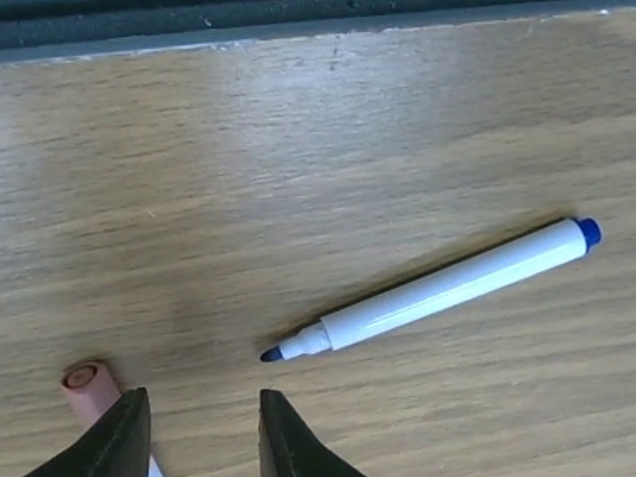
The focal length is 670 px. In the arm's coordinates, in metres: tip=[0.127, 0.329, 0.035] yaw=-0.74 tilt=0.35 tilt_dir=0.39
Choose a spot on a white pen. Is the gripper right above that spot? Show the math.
White pen: pixel (565, 241)
Spot straight below the gripper: (190, 345)
Error right in the image ≈ 0.092 m
Error up in the image ≈ 0.026 m
Image right, in the arm's axes = (cos(yaw), sin(yaw)) = (cos(-0.74), sin(-0.74)) = (0.738, -0.674)
Image up, in the arm's axes = (-sin(yaw), cos(yaw)) = (0.674, 0.738)
Move = error right × image right + error up × image up = 0.092 × (0.738, -0.674) + 0.026 × (0.674, 0.738) = (0.085, -0.043) m
Target = tip + move = (0.127, 0.329) + (0.085, -0.043) = (0.212, 0.286) m
Length of the move = √(0.085² + (-0.043)²) = 0.095 m
Lined up (within 0.02 m)? 0.095 ≥ 0.02, so no
